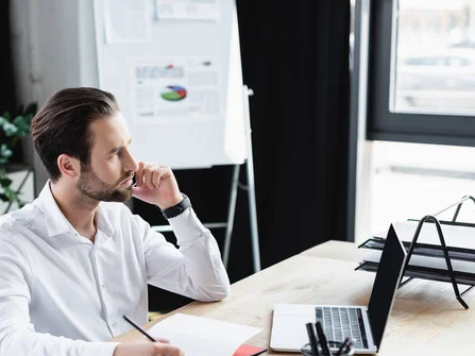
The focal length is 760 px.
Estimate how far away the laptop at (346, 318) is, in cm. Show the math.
Opposite edges: (269, 349), (405, 255)
True size ≈ 37.9 cm
Size in pixels = √((405 − 269)² + (349 − 255)²) = 165 px
Depth = focal length × true size ÷ size in pixels = 760 × 37.9 ÷ 165 = 174.6 cm
